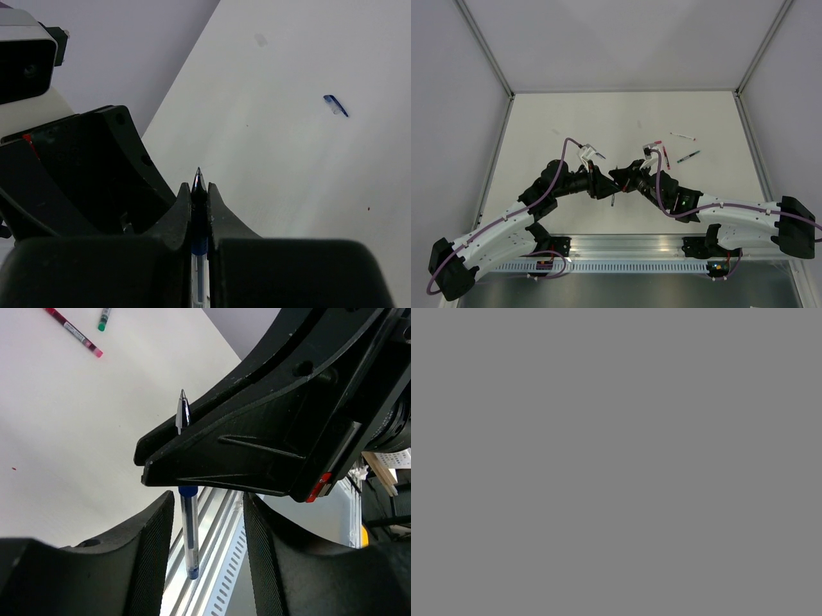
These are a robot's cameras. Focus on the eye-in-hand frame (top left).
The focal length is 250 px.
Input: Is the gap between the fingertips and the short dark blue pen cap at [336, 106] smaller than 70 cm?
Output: yes
